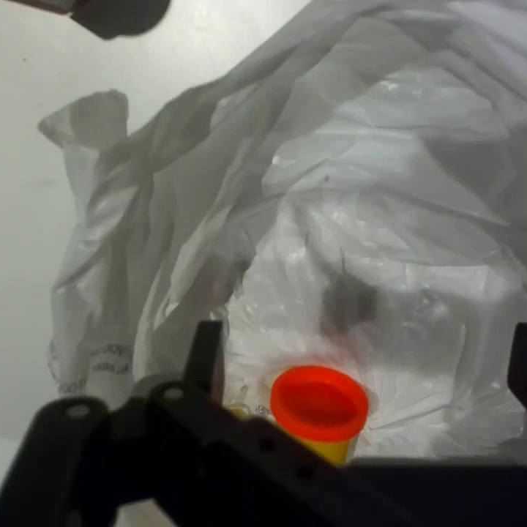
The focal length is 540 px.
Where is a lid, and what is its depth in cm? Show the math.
Location: (319, 402)
Edge pixels: (270, 400), (368, 407)
Apparent size = √((368 − 270)² + (407 − 400)²) = 98 px
Physical size ≈ 5.1 cm
Depth = focal length × physical size / apparent size = 540 × 5.1 / 98 = 28.1 cm
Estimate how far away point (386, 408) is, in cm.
30.0
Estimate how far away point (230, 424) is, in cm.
9.7
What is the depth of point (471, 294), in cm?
27.0
